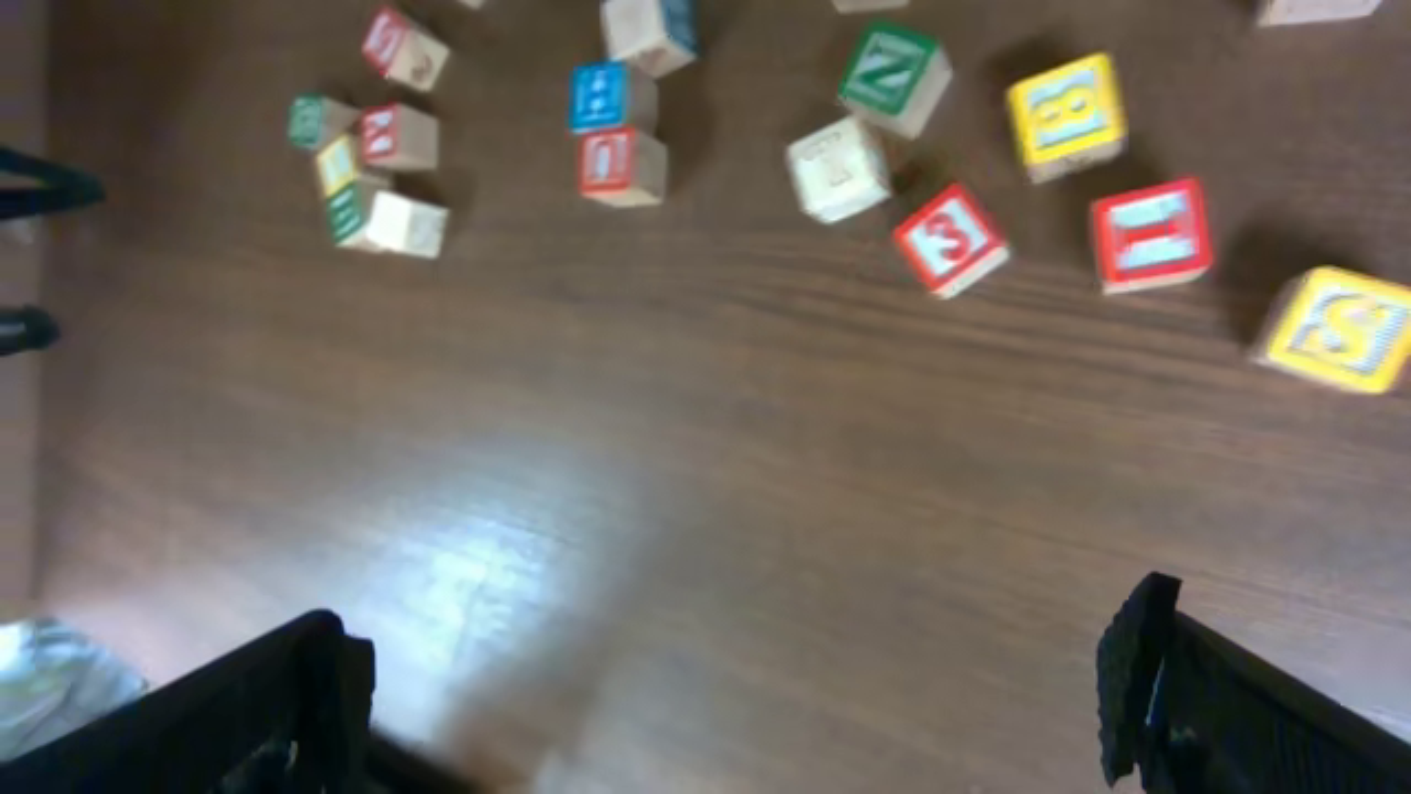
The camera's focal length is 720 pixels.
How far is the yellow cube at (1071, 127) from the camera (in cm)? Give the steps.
True span: about 3.6 cm
Opposite edges: (1053, 70), (1085, 167)
Span in pixels = sqrt((1085 - 1053)^2 + (167 - 70)^2) = 102 px
Depth = focal length * true span / span in pixels = 720 * 3.6 / 102 = 25.4 cm
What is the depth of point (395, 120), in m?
0.411
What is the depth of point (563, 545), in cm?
39.9
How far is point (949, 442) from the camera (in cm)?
29.9
